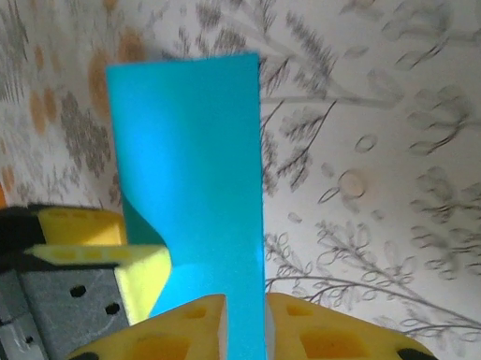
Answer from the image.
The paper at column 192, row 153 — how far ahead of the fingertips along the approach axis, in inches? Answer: About 3.0 in, forward only.
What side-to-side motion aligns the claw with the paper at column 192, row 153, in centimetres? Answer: Roughly 2.2 cm left for the paper at column 192, row 153.
